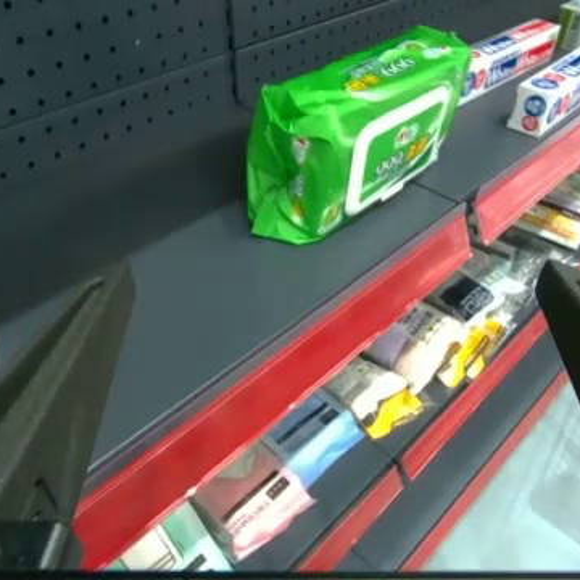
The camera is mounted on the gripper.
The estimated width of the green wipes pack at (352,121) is 10.6 cm.
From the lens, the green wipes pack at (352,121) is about 34.6 cm away.
